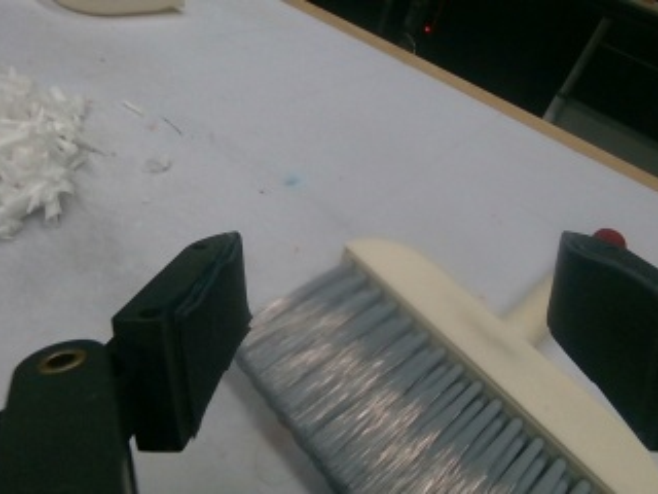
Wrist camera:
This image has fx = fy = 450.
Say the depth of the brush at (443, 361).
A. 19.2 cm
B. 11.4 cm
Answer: A. 19.2 cm
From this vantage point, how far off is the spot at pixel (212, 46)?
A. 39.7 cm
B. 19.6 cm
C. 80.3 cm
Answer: A. 39.7 cm
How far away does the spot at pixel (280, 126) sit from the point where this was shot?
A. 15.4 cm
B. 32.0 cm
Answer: B. 32.0 cm
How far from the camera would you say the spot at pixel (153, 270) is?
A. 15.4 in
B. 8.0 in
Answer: B. 8.0 in
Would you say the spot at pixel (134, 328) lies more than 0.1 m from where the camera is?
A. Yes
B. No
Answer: B. No
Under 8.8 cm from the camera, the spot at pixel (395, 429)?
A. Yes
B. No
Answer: B. No
